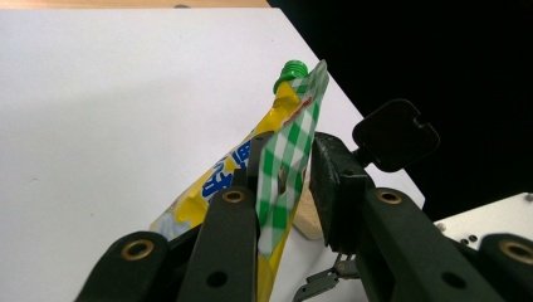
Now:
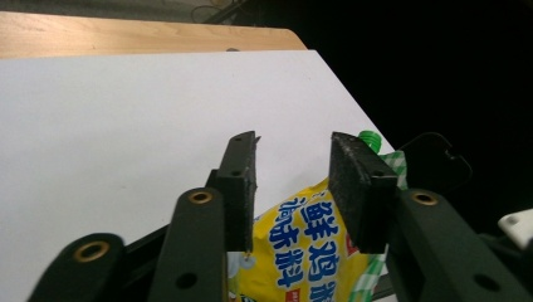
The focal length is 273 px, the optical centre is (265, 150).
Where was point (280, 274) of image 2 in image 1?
hidden
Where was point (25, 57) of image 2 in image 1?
out of view
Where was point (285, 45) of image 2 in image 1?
[245, 2]
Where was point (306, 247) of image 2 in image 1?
hidden
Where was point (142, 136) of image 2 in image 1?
[63, 113]
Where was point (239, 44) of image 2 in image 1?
[191, 1]
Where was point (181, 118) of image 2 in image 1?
[115, 90]
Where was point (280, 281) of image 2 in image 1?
hidden
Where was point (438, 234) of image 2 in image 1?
on the gripper
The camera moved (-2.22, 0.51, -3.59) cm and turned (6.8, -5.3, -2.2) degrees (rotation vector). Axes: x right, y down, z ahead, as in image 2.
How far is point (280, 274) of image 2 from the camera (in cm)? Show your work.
Match in image 1: hidden, so can't triangulate
Depth by eye ≈ 16.7 cm
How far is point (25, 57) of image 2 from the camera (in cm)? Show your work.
Match in image 1: out of view, so can't triangulate
Depth by eye ≈ 28.2 cm
